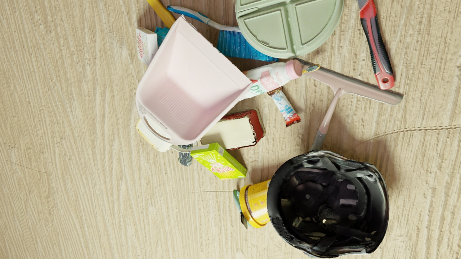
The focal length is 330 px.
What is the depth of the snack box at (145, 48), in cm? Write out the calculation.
Endpoints: (145, 28), (148, 65)
Actual size ≈ 9.9 cm
Apparent size = √((148 − 145)² + (65 − 28)²) = 37 px
Depth = focal length × actual size / apparent size = 330 × 9.9 / 37 = 88.3 cm
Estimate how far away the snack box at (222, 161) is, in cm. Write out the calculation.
Endpoints: (199, 146), (240, 178)
Actual size ≈ 14.2 cm
Apparent size = √((240 − 199)² + (178 − 146)²) = 52 px
Depth = focal length × actual size / apparent size = 330 × 14.2 / 52 = 90.1 cm
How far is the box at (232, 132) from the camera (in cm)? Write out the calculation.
Endpoints: (200, 140), (263, 126)
Actual size ≈ 17.2 cm
Apparent size = √((263 − 200)² + (140 − 126)²) = 65 px
Depth = focal length × actual size / apparent size = 330 × 17.2 / 65 = 87.3 cm
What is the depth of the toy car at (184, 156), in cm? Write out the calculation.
Endpoints: (186, 145), (186, 166)
Actual size ≈ 6.5 cm
Apparent size = 166 − 145 = 21 px
Depth = focal length × actual size / apparent size = 330 × 6.5 / 21 = 102.1 cm
